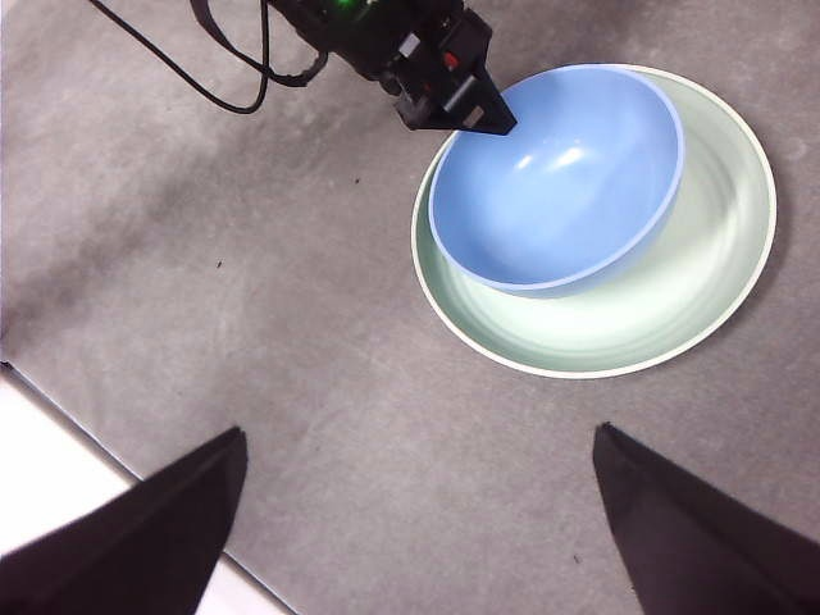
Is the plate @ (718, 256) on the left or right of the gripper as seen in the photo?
The answer is right.

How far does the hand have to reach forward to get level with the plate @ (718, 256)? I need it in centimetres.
20.0 centimetres or so.

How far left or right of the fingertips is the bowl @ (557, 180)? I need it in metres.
Approximately 0.086 metres right.

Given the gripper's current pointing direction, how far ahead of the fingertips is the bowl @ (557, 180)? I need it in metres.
That'd be 0.262 metres.

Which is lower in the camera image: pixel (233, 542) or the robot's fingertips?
In the camera image, pixel (233, 542) appears lower than the robot's fingertips.

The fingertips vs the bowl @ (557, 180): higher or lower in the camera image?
In the camera image, the fingertips appear lower than the bowl @ (557, 180).

